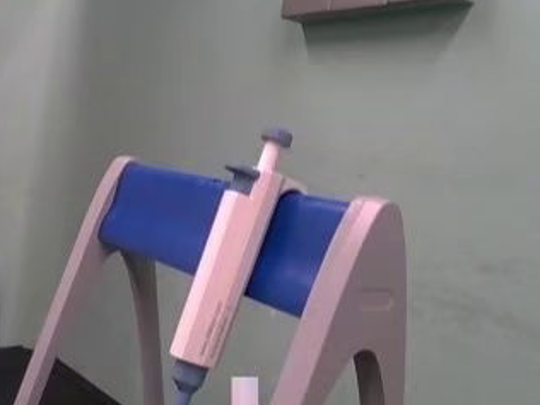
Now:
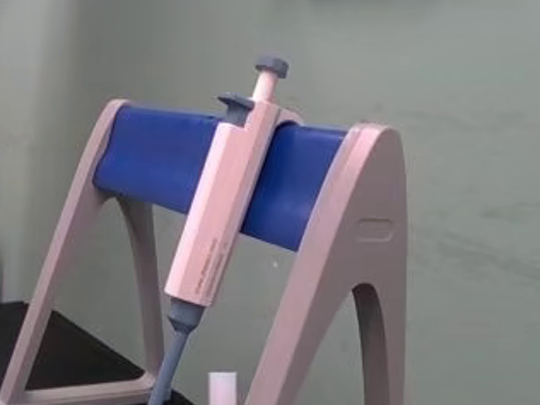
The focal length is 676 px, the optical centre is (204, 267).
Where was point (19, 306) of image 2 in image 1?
[18, 351]
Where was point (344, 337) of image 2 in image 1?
[341, 387]
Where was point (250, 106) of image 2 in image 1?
[255, 176]
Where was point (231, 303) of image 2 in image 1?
[228, 350]
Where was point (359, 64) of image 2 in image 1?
[357, 120]
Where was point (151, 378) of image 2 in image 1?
out of view
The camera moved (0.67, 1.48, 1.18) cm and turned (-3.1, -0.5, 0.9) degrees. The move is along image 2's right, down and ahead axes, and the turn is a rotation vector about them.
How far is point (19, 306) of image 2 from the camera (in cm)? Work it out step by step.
Match in image 1: (18, 351)
Lens distortion: small
With the camera's turn undone = (18, 351) rotated by (3.1, 0.5, -0.9) degrees = (26, 317)
Disparity in y = 317 - 306 = 11 px
Pixels from centre = 317 - 267 = 50 px
Depth = (focal length * move down - pixels from centre * move ahead) / disparity = (676 * 1.48 - 50 * 1.18) / 11 = (1000.48 - 59) / 11 = 941.48 / 11 = 85.6 cm
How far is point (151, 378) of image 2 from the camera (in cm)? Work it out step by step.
Match in image 1: out of view, so can't triangulate
Depth: about 65.4 cm
